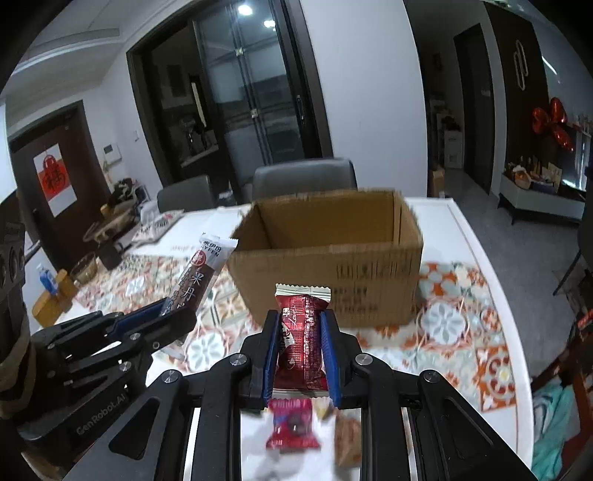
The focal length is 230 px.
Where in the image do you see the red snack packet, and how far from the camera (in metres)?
(303,333), 0.101 metres

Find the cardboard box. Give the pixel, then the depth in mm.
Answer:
(371,274), 236 mm

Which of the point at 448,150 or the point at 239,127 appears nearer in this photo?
the point at 239,127

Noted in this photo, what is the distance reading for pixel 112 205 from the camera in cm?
164.8

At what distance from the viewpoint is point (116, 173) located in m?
1.67

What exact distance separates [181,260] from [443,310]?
2.032 feet

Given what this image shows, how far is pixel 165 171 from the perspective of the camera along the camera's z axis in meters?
1.73

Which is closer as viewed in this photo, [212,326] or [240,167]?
[212,326]

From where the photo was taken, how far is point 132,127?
1.42 metres

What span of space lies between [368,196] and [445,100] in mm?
3774

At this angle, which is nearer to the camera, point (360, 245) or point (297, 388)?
point (297, 388)

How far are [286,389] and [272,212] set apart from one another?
31.4 centimetres

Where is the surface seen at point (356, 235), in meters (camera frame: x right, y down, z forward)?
(0.094, -0.032, 0.374)

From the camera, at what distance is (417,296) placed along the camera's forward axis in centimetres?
33.2

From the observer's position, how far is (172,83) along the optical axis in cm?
181.2

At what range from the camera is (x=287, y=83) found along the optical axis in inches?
45.53

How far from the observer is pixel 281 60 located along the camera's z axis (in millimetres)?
1053

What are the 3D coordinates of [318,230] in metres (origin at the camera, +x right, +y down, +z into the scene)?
(0.031, -0.041, 0.380)

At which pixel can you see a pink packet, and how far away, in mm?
(293, 422), 201 mm

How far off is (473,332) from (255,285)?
0.32 m
